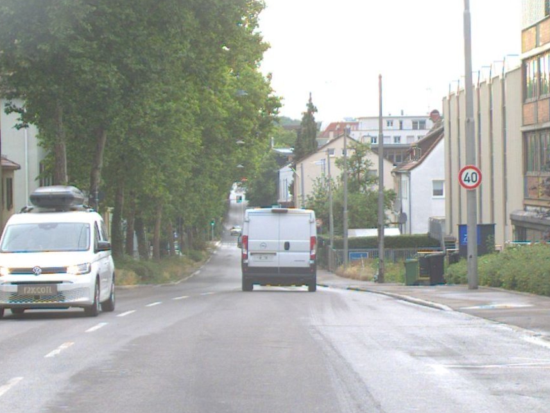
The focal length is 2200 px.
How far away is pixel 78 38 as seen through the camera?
59.9m

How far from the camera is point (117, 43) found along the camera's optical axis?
60.3m

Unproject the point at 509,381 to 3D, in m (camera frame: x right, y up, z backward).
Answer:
(2.23, -1.65, -20.78)

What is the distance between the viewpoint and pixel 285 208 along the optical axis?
5864cm

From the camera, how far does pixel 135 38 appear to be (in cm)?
6063

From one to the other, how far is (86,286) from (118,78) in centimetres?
2534

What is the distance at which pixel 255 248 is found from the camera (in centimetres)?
5844

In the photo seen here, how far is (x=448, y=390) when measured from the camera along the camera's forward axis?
19.7 m

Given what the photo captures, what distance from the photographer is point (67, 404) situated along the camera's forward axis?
17917 millimetres

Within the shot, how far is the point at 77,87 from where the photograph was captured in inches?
2380

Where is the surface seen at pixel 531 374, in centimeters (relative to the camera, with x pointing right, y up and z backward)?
(253, -164, -2164)

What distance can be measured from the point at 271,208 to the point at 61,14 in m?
8.00

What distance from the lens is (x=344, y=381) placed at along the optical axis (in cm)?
2036

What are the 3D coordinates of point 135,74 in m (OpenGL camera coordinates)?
(-3.94, 3.70, -62.50)
